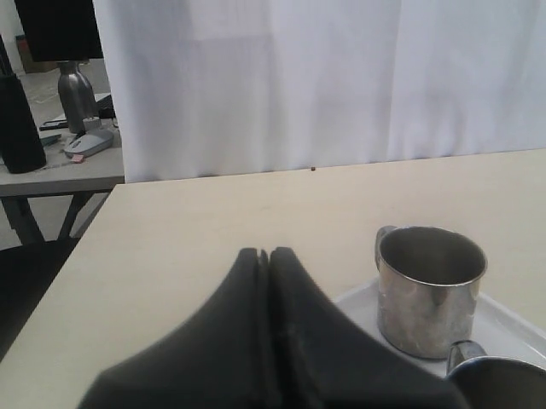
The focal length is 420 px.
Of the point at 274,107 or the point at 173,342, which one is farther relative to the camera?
the point at 274,107

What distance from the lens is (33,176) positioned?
2.769 ft

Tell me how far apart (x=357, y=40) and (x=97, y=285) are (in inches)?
18.62

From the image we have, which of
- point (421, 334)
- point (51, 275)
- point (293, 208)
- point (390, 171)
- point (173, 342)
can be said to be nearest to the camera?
point (173, 342)

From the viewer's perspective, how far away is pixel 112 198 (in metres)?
0.682

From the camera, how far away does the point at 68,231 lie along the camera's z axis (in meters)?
1.088

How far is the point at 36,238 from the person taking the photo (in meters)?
0.959

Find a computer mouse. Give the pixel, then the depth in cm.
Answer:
(88, 142), 94.9 cm

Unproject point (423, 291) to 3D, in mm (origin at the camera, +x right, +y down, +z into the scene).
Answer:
(116, 82, 324)

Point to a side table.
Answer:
(60,166)

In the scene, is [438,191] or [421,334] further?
[438,191]

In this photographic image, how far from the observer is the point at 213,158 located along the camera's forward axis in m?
0.704

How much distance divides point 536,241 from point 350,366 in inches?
20.43

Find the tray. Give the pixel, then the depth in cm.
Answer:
(503, 328), 37.5 cm

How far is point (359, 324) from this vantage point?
396 mm

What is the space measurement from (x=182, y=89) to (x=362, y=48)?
0.899 ft

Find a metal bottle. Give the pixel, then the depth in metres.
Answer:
(77,95), 1.067 metres

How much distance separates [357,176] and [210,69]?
0.282 meters

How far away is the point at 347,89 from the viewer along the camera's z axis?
2.109ft

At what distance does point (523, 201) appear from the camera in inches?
22.35

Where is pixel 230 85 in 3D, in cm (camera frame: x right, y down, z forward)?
(-6.2, -15.2, 63.9)
